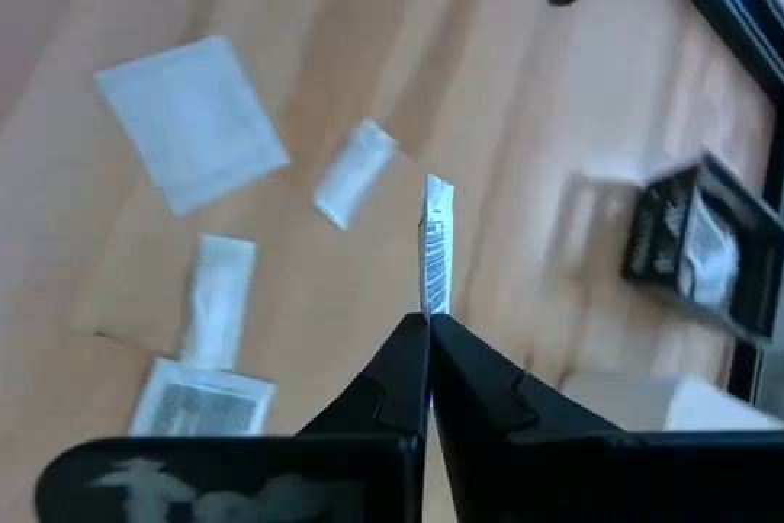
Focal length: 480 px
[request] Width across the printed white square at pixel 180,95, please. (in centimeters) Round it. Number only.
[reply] 6
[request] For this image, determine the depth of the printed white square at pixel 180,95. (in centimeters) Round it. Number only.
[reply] 21
